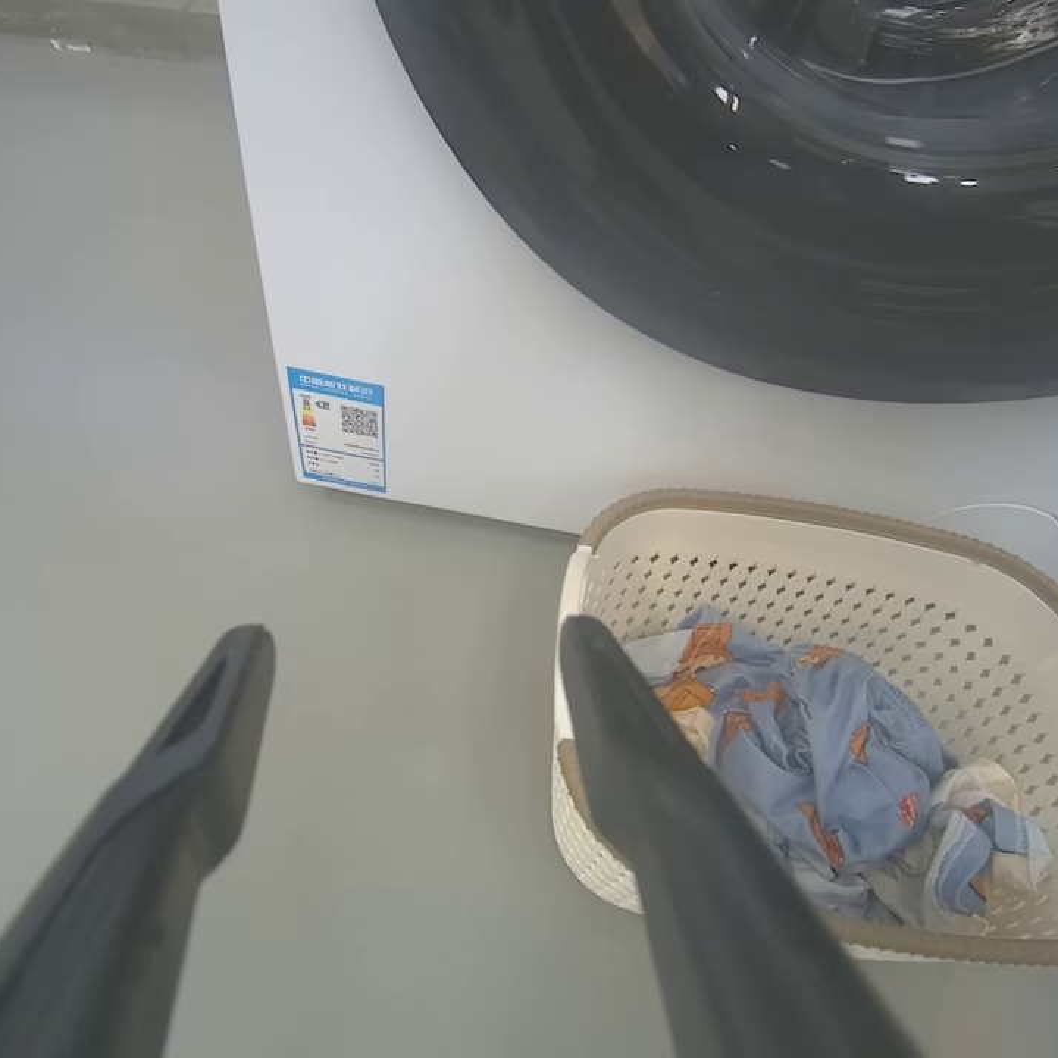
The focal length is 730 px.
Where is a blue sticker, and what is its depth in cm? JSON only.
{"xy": [337, 401], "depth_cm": 47.2}
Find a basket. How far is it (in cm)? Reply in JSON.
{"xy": [891, 589], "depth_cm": 42.8}
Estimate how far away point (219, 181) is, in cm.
83.2
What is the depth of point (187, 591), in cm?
50.7
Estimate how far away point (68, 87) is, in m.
0.96
